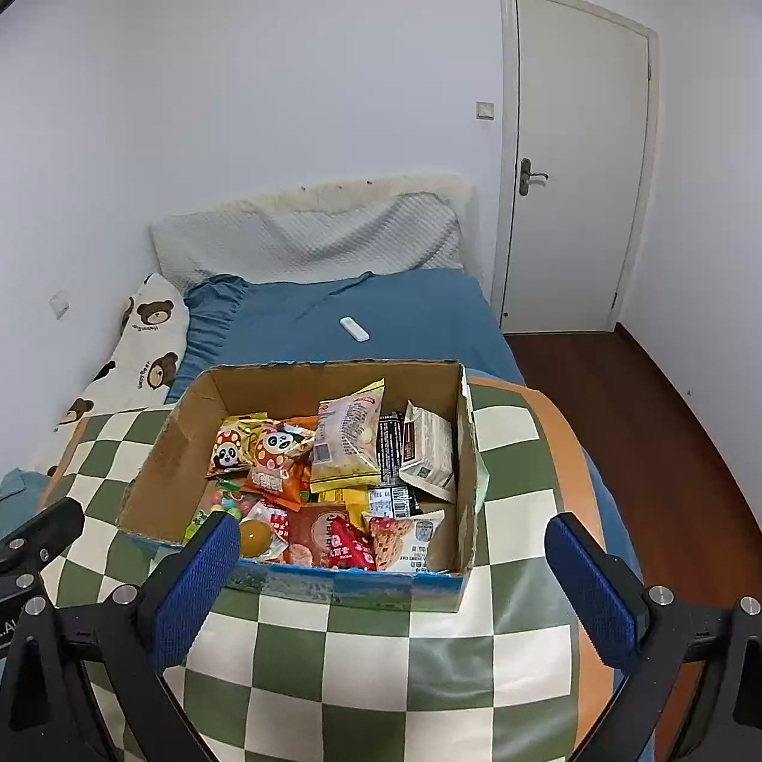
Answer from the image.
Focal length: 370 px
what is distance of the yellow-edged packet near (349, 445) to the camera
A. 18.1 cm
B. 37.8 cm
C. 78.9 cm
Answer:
B
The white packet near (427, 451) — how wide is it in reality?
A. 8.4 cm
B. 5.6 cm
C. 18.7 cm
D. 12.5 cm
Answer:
B
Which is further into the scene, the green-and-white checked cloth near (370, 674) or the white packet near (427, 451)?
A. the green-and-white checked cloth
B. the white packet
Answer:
B
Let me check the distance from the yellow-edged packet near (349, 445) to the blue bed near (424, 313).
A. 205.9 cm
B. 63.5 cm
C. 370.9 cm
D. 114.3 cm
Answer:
D
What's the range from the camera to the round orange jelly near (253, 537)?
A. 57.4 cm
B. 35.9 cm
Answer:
B
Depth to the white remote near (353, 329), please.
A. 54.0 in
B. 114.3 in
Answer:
A
